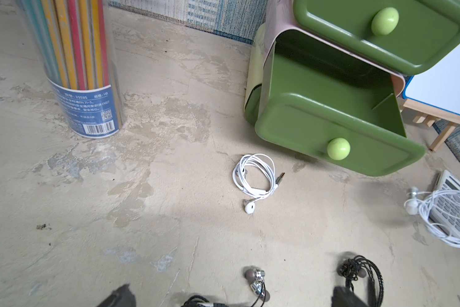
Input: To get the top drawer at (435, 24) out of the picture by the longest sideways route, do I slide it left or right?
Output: Left.
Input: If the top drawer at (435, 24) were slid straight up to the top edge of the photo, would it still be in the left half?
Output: No.
